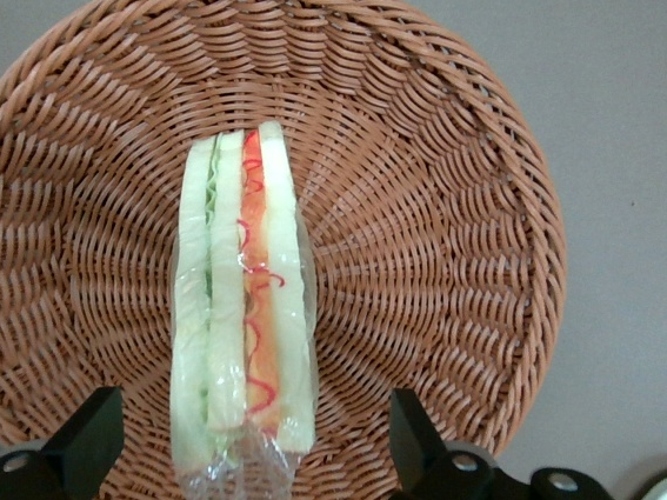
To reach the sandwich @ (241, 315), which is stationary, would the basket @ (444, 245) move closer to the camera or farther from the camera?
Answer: closer
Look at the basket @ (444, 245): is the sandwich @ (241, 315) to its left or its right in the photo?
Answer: left
